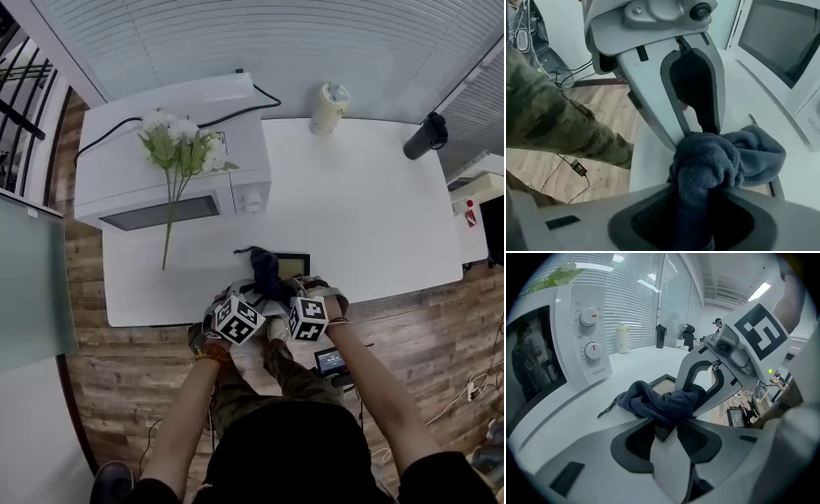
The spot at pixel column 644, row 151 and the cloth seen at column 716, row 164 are 8.4 centimeters apart.
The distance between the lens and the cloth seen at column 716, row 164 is 9.3 centimeters.
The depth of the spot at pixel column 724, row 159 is 9.5 centimeters.
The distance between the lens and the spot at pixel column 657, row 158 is 13.9 centimeters.
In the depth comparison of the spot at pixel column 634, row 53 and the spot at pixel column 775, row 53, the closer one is the spot at pixel column 634, row 53.
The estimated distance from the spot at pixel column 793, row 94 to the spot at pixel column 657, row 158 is 26.1 centimeters.
